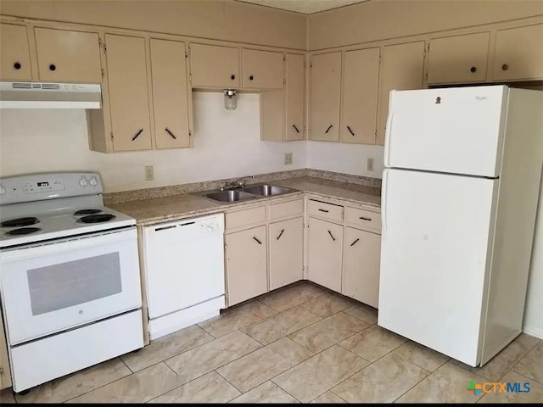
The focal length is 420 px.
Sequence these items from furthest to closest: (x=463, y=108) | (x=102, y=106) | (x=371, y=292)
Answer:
(x=371, y=292) > (x=102, y=106) > (x=463, y=108)

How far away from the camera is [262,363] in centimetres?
267

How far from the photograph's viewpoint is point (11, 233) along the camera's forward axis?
2.34 m

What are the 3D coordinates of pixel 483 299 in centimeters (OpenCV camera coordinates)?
(123, 56, 243)

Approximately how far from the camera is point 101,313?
2568 mm

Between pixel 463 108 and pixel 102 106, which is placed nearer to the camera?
pixel 463 108

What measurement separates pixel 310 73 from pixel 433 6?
4.04ft

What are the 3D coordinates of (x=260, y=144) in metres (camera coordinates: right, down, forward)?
(-0.11, -0.57, 4.01)

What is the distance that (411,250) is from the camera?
2.70 m

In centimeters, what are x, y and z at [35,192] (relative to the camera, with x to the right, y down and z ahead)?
(-153, -7, 271)

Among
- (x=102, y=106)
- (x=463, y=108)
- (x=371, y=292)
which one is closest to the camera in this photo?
(x=463, y=108)

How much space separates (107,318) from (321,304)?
170cm

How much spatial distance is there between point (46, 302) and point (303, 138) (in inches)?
100

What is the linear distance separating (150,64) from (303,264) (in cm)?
210

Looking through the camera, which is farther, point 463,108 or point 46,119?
point 46,119

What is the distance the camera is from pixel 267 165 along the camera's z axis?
13.4ft

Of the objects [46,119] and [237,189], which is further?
[237,189]

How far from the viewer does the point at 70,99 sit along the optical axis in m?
2.59

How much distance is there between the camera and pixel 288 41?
3705 millimetres

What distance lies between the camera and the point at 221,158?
3.74m

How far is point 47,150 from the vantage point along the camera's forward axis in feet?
9.25

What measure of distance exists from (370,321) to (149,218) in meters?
1.81

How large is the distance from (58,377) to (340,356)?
1.75 meters
